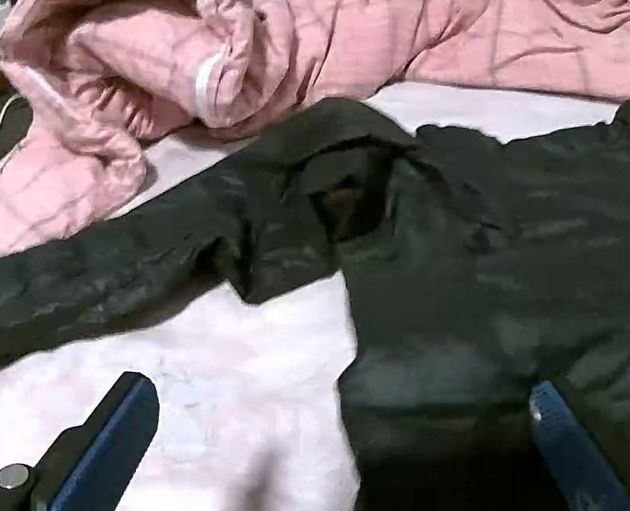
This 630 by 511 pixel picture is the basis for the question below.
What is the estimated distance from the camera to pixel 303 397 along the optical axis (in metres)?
0.22

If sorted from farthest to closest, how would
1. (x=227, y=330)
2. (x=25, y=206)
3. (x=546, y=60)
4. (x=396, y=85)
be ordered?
(x=396, y=85) > (x=546, y=60) > (x=25, y=206) > (x=227, y=330)

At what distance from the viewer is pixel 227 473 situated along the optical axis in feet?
0.62

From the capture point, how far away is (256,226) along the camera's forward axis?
12.91 inches

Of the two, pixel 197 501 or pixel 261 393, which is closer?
pixel 197 501

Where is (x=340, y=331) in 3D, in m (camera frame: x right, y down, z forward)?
(0.014, 0.042, 0.257)

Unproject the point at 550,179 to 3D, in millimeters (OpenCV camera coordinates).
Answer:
(177, -57, 322)

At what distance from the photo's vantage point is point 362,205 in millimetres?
249

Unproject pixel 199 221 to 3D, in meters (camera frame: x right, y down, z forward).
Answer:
(-0.088, -0.026, 0.350)

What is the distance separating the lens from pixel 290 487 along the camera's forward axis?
17.9 cm

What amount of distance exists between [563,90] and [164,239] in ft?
1.59

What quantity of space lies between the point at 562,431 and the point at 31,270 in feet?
1.13

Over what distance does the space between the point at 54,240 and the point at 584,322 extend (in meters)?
0.38

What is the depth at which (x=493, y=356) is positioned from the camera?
0.19 m

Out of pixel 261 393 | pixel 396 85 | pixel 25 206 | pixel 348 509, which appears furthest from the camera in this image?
pixel 396 85

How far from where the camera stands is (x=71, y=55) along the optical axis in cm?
45.1

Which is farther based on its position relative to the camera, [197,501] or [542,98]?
[542,98]

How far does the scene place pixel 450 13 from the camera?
0.58 m

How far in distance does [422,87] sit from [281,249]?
15.80 inches

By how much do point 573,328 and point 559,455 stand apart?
14.0 cm

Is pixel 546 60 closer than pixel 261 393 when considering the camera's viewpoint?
No

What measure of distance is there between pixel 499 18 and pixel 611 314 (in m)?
0.51

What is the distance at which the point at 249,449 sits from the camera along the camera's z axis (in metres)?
0.20
